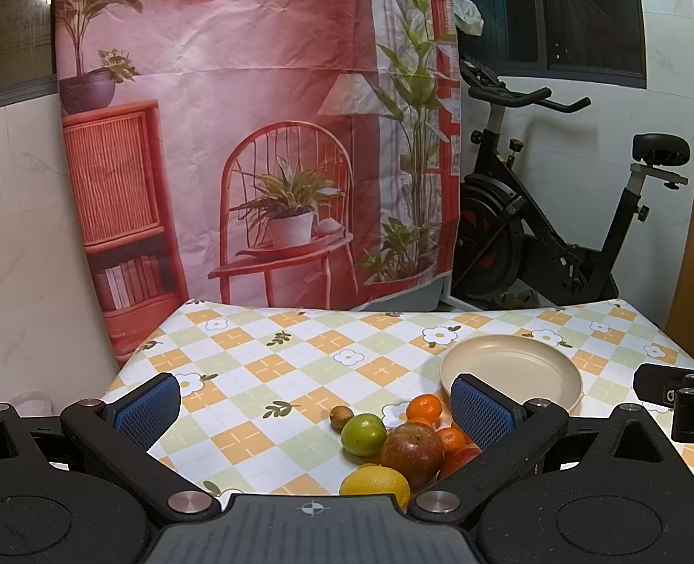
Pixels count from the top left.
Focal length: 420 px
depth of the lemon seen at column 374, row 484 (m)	0.339
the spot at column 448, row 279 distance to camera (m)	1.667
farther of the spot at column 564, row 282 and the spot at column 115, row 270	spot at column 564, row 282
